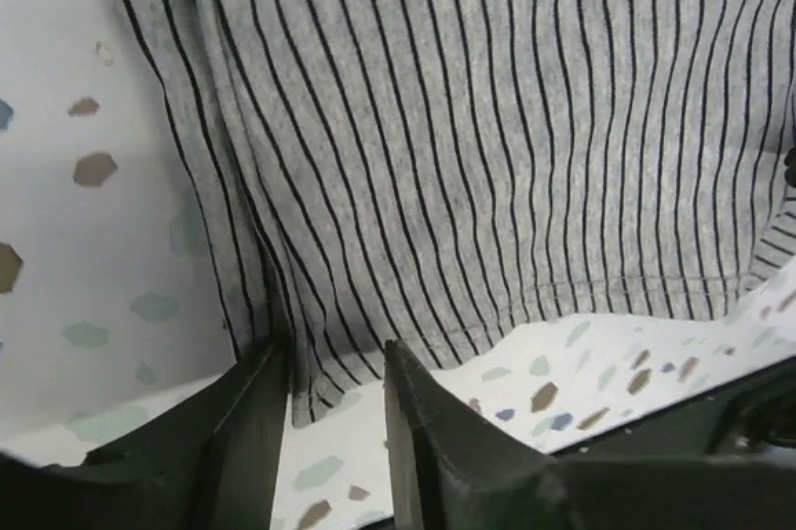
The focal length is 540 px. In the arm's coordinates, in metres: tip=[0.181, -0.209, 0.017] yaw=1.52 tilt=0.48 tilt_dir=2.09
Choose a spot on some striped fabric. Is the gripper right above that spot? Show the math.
Striped fabric: at (455, 134)
Spot straight below the gripper: (327, 335)
Gap right in the picture ≈ 0.038 m
Gap up in the picture ≈ 0.053 m
Picture right, in the arm's axes = (cos(yaw), sin(yaw)) = (cos(1.52), sin(1.52)) = (0.051, 0.999)
Picture up, in the arm's axes = (-sin(yaw), cos(yaw)) = (-0.999, 0.051)
Move = gap right * picture right + gap up * picture up = 0.038 * (0.051, 0.999) + 0.053 * (-0.999, 0.051) = (-0.051, 0.041) m
Goal = tip + move = (0.181, -0.209) + (-0.051, 0.041) = (0.130, -0.168) m
Distance to move = sqrt((-0.051)^2 + 0.041^2) = 0.065 m
Lined up (within 0.02 m)? 0.065 >= 0.02, so no
